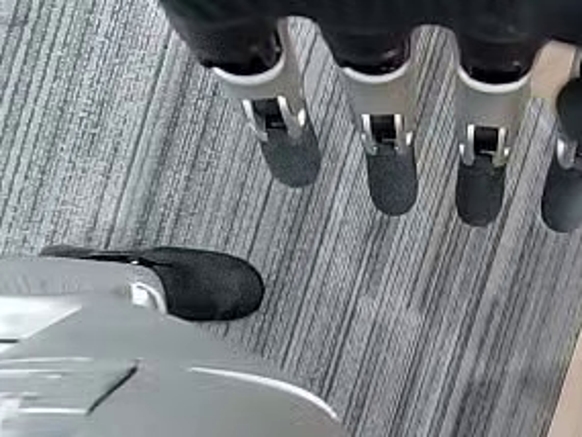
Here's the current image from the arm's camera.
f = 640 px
Q: What's the distance from my viewpoint to the surface at (66, 374)?
A: 6.1 inches
Q: Which is farther away in this picture, the surface at (168, 78) or the surface at (252, 431)?
A: the surface at (168, 78)
Q: At what distance from the camera does the surface at (254, 264) appear?
A: 25.3 inches
